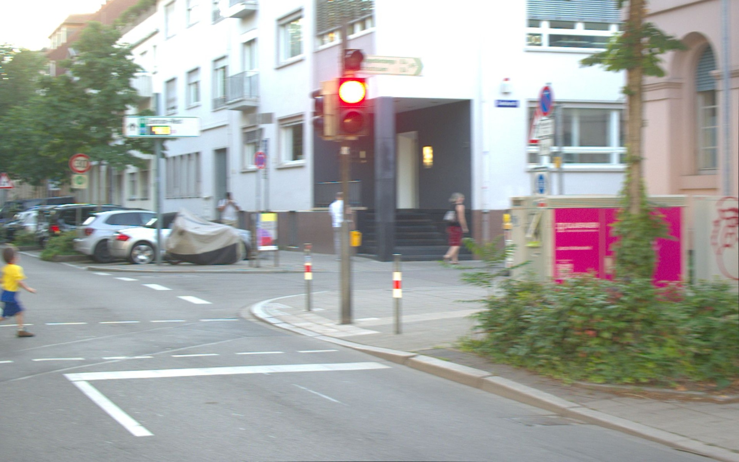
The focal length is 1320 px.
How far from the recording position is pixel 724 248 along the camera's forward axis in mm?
14915

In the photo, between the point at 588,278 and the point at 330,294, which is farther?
the point at 330,294

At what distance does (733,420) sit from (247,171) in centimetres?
3668

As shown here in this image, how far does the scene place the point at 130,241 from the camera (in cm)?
3390

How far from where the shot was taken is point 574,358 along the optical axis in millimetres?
11415

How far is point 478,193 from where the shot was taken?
1330 inches

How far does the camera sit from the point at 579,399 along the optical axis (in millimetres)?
10765

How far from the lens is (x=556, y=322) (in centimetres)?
1170

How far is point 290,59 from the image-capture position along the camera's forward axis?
134ft

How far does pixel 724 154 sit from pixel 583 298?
34.9ft

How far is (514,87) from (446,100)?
1766 millimetres

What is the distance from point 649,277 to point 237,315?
26.8 ft

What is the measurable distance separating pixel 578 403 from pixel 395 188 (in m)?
22.1

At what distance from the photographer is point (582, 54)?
3413 cm

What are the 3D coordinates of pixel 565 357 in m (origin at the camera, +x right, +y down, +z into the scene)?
(1.73, 1.14, 11.54)

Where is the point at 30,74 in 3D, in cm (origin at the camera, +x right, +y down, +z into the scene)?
(-1819, -818, 7127)

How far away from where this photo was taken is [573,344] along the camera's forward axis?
457 inches

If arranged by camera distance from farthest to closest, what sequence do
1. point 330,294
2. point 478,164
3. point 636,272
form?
point 478,164 → point 330,294 → point 636,272

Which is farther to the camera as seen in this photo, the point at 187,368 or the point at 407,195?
the point at 407,195

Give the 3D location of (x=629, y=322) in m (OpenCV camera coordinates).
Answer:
(2.25, 0.82, 11.33)

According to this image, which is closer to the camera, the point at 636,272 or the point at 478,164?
the point at 636,272

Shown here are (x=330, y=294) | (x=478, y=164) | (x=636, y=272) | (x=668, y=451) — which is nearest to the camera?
(x=668, y=451)

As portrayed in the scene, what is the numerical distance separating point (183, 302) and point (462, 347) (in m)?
7.54
